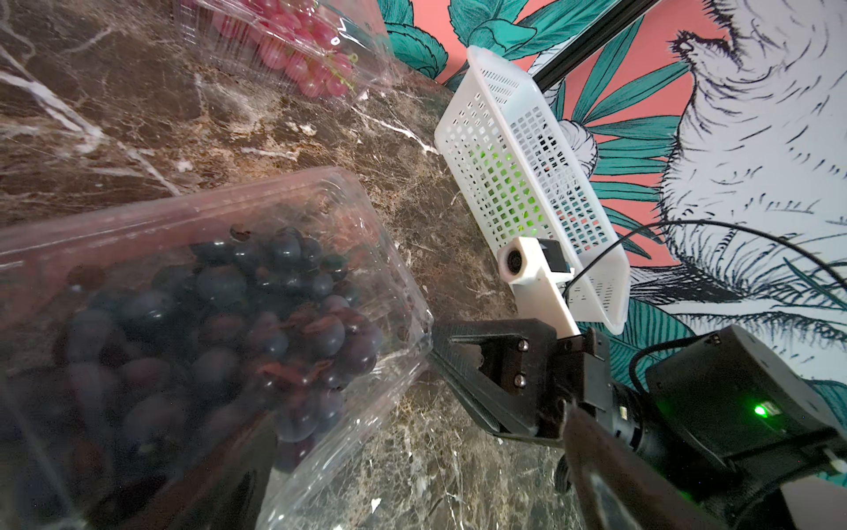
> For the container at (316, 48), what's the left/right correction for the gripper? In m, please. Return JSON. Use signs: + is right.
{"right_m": -0.077}
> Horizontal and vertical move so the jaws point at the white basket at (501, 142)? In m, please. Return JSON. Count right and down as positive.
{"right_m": 0.094, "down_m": -0.046}
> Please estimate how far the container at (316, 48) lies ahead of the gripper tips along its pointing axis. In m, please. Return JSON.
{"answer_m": 0.210}
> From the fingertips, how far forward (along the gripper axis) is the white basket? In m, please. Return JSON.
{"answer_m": 0.282}
